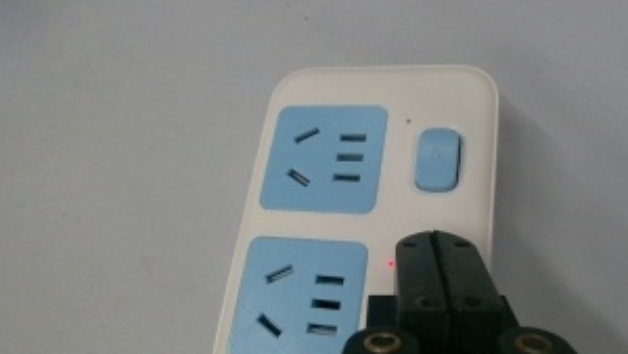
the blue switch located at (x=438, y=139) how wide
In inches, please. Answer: Looks like 0.4 inches.
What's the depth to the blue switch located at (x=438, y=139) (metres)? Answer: It's 0.124 metres away.
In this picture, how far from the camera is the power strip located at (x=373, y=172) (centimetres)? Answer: That's 12.5 centimetres.
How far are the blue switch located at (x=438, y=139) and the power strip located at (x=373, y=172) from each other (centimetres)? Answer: Close to 2.0 centimetres.
